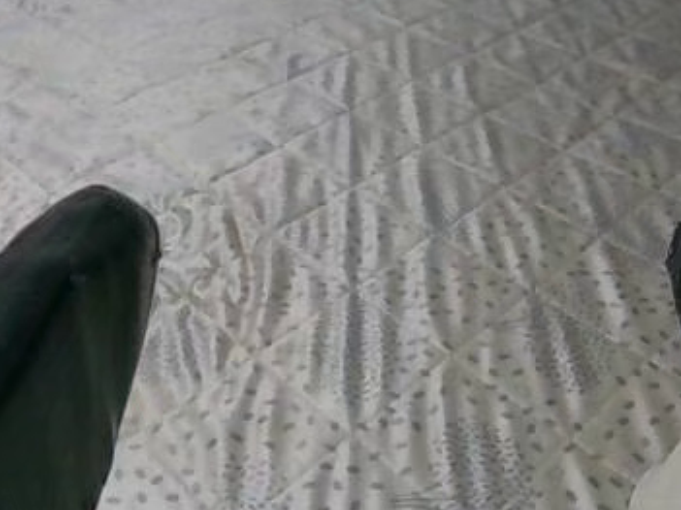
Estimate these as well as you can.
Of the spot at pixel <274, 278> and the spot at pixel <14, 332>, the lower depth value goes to the spot at pixel <14, 332>.
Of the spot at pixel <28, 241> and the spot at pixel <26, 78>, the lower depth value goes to the spot at pixel <28, 241>.
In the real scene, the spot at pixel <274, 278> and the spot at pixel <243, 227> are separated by 3 inches, point to point.
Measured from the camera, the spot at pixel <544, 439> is 20 inches away.
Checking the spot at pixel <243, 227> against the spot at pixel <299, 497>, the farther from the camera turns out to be the spot at pixel <243, 227>.
